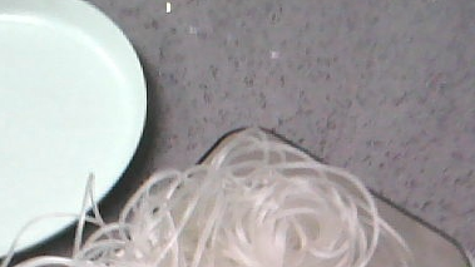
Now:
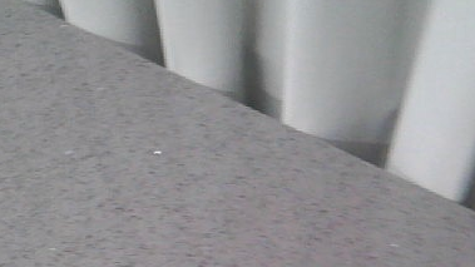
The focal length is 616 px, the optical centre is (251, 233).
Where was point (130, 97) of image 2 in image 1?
out of view
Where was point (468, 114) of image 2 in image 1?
out of view
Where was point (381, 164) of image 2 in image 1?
out of view
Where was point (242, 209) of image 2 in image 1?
out of view
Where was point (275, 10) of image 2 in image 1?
out of view
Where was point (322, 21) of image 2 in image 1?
out of view
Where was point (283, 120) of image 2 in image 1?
out of view
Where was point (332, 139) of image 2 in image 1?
out of view
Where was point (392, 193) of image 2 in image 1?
out of view
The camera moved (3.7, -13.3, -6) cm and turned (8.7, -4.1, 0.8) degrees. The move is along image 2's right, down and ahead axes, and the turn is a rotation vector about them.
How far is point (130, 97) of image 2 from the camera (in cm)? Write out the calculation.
In image 1: out of view, so can't triangulate
Depth ≈ 59.4 cm
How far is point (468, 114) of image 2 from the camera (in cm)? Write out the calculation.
In image 1: out of view, so can't triangulate
Depth ≈ 44.2 cm
